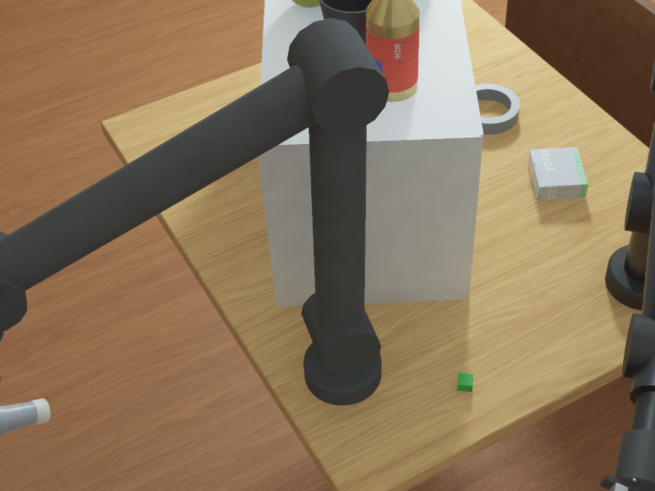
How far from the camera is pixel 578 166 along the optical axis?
1.623 meters

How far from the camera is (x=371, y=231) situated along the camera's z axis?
1.383m

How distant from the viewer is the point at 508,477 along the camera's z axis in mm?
2006

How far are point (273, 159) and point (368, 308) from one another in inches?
11.92

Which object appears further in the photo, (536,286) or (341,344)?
(536,286)

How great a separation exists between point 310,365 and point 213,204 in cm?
38.0

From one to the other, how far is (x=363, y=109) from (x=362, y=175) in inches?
4.32

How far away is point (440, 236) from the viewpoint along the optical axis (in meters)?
1.393

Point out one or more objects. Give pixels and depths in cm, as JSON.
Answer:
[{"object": "block", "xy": [465, 382], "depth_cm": 137.3}]

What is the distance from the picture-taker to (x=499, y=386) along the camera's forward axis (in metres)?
1.384

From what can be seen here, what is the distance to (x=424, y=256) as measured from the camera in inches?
55.93

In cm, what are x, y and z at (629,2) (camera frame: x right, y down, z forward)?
(51.6, -41.5, 179.2)

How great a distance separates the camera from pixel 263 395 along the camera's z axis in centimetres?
216.1

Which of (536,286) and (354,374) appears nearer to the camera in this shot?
(354,374)

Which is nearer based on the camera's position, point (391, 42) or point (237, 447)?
point (391, 42)

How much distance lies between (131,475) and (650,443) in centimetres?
118.7

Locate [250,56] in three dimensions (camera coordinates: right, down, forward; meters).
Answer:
(-0.216, -0.532, 2.953)

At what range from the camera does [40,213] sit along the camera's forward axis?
8.386 feet
